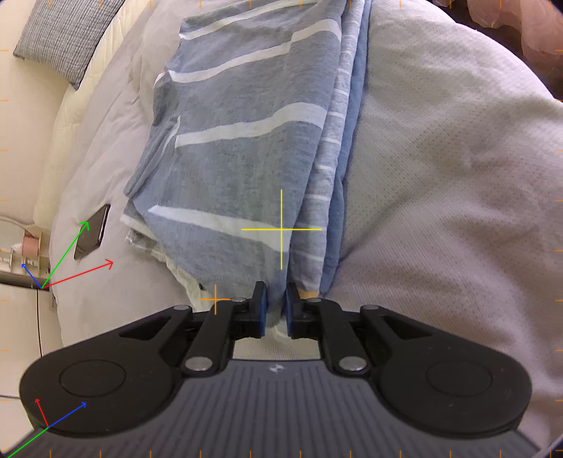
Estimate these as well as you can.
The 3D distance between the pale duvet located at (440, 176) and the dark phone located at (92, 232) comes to 49.1 centimeters.
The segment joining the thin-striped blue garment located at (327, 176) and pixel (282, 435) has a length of 13.6 centimeters.
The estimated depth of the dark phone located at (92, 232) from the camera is 38.0 centimeters.
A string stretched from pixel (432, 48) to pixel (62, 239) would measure 75.9 centimeters.
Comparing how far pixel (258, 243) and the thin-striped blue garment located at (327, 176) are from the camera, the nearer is the thin-striped blue garment located at (327, 176).
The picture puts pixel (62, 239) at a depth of 49.6 centimeters.
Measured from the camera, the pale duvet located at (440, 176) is 13.0 centimeters away.
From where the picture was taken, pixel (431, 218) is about 12.9 centimeters away.
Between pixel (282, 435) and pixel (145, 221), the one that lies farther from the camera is pixel (145, 221).
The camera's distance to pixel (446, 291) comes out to 11.5 centimeters.
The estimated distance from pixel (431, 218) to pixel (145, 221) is 26.6 centimeters.
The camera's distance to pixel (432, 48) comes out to 12.6 centimeters.
